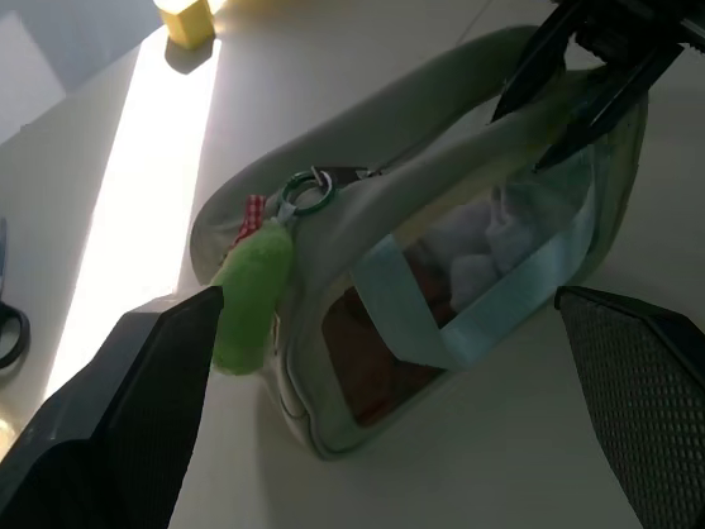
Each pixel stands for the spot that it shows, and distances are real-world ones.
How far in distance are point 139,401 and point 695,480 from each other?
7.3 centimetres

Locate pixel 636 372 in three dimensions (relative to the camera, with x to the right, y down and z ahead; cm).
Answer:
(4.4, 1.7, 7.7)

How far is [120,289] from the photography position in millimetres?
387

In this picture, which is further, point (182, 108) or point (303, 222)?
point (182, 108)

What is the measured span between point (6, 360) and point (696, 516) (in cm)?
41.5

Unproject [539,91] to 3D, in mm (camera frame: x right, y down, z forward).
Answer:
(92, -85, 245)

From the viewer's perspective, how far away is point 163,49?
24.22 inches

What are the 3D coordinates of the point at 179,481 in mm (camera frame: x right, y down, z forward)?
(-27, 34, 76)

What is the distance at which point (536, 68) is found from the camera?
24.1 centimetres

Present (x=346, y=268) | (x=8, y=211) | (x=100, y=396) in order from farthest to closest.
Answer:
(x=8, y=211) → (x=346, y=268) → (x=100, y=396)

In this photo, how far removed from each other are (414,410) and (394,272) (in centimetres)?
11.3

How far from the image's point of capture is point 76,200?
0.46 meters

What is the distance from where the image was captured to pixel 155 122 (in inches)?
20.52

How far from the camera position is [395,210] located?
0.20 m

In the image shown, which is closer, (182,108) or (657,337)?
(657,337)

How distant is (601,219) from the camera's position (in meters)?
0.28

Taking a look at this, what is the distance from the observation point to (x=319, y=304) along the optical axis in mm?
202

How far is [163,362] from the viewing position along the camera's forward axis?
2.82 inches

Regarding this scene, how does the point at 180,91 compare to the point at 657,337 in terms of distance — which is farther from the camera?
the point at 180,91

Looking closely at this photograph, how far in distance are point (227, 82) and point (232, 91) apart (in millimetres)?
22

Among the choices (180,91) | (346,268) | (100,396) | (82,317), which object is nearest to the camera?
(100,396)

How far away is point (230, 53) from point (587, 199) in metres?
0.48

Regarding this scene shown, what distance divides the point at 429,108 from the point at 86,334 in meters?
0.29
